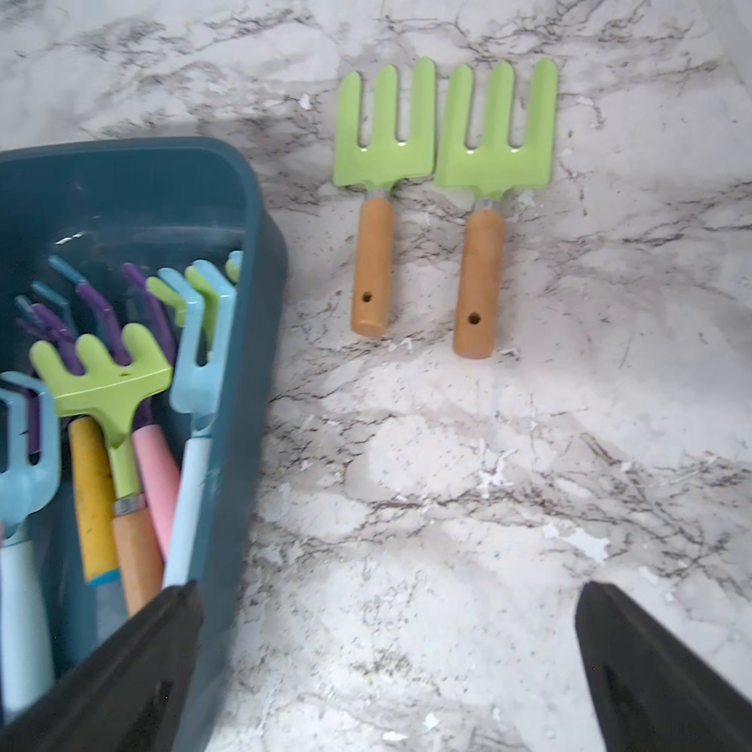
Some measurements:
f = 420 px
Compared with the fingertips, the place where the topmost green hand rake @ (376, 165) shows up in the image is higher.
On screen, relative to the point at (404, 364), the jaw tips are lower.
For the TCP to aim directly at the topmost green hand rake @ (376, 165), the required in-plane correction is 0.003m left and 0.078m up.
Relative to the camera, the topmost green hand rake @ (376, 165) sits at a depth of 0.285m.
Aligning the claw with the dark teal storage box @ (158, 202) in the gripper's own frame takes 0.154m left and 0.057m up.
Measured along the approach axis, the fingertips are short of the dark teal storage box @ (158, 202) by 0.246m.
